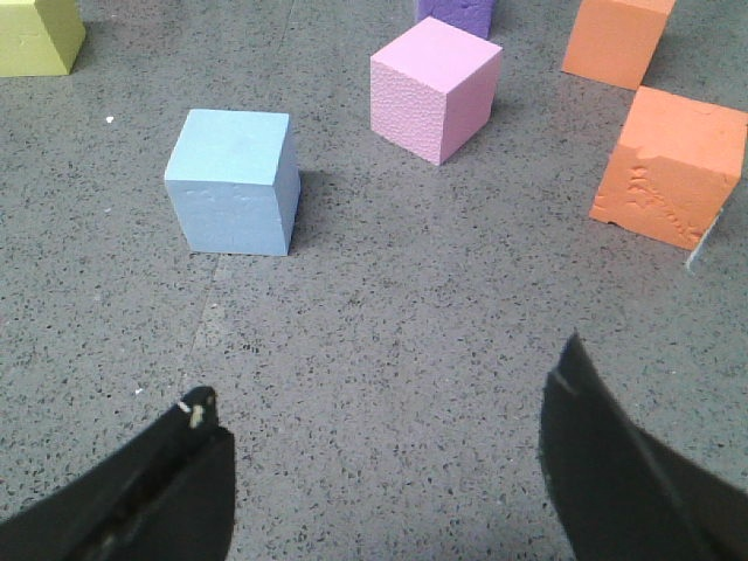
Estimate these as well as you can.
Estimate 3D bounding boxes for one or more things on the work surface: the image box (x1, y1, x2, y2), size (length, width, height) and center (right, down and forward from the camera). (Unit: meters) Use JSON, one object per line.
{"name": "light blue cube", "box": [165, 109, 300, 256], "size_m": [0.061, 0.058, 0.060], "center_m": [-0.077, -0.054, 0.337]}

